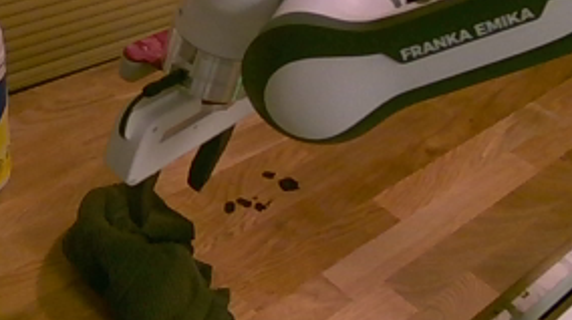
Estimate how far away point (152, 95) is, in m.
0.646
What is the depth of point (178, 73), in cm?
67.2
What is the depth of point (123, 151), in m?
0.671
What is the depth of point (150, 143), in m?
0.663
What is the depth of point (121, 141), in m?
0.670
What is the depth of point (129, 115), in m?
0.644
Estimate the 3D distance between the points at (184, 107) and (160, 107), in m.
0.024
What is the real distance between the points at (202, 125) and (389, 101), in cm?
22.6
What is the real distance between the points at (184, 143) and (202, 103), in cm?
4.5
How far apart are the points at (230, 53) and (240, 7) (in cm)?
4.5
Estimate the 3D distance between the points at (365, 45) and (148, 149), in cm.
22.3
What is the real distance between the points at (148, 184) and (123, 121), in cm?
9.9
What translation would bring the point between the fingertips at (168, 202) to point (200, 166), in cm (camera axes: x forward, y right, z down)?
0.9, 3.3, -3.6
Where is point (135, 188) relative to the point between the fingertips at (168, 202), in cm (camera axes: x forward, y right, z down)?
-6.7, -2.9, -2.3
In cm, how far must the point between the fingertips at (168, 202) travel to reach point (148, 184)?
9.4
